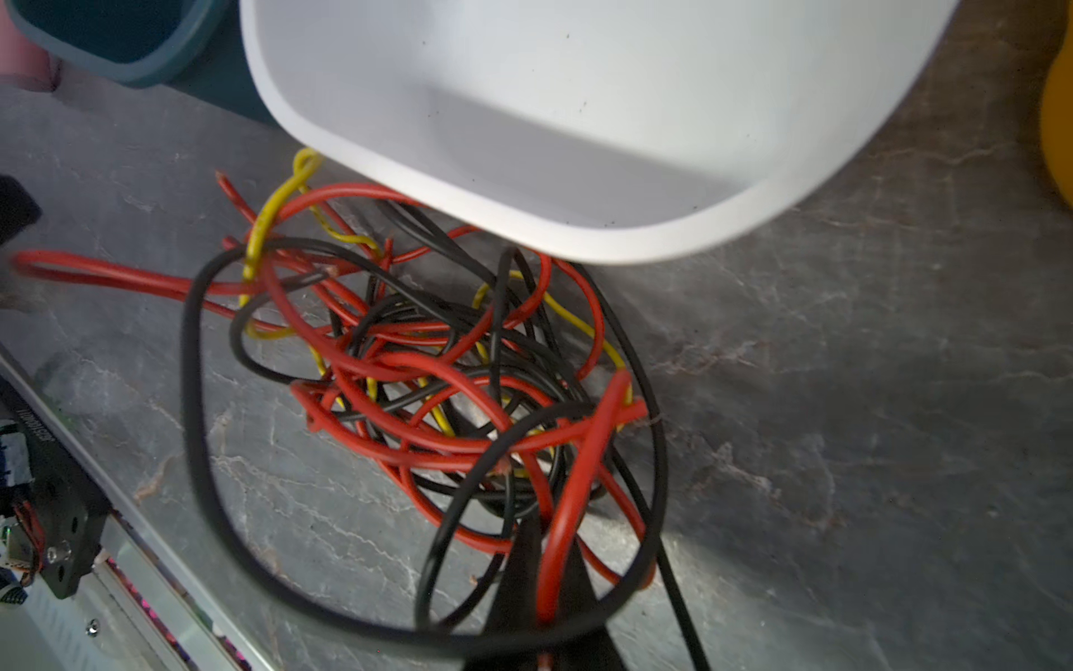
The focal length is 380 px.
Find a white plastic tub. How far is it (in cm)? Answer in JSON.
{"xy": [616, 131], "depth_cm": 13.3}
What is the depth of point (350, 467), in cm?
17.5
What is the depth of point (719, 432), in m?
0.123
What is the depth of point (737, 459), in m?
0.121
